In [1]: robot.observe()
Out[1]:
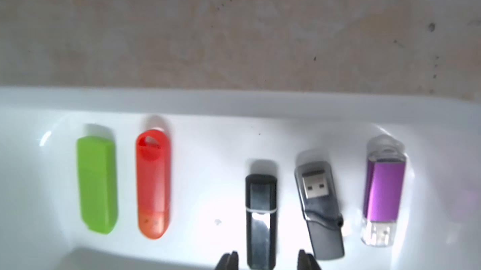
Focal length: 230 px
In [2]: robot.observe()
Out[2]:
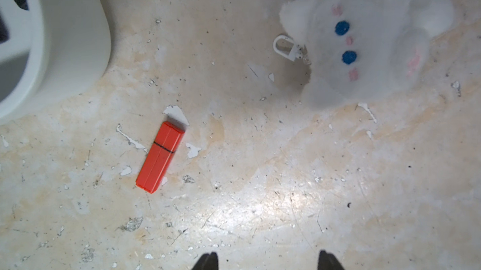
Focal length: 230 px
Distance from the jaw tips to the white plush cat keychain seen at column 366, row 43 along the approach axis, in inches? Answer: 2.6 in
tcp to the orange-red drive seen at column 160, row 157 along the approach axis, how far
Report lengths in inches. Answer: 3.4 in
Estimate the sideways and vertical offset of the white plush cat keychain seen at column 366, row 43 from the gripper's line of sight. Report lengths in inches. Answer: 2.2 in to the right, 3.0 in up
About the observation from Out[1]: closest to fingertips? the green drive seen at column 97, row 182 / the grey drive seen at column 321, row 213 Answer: The grey drive
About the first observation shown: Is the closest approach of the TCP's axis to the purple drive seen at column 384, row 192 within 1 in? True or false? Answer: False
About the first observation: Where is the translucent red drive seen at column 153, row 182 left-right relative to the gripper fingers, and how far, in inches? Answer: 2.4 in to the left
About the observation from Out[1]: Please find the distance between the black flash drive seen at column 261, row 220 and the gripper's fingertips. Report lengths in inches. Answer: 1.4 in
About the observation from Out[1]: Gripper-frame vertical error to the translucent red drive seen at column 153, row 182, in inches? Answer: 0.4 in up
